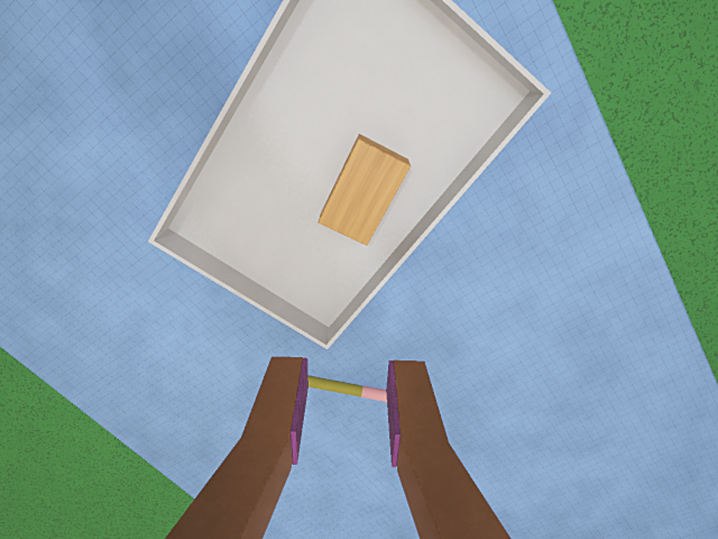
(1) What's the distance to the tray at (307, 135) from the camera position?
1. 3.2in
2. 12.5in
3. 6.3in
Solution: 2.
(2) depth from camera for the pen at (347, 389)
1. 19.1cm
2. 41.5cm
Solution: 2.
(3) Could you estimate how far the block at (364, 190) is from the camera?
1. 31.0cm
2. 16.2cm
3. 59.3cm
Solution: 1.
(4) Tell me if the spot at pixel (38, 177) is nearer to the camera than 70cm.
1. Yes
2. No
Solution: 1.
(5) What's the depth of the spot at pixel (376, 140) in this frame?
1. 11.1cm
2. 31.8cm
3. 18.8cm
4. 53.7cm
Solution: 2.
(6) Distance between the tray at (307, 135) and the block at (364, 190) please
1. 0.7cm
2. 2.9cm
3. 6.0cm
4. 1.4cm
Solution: 3.
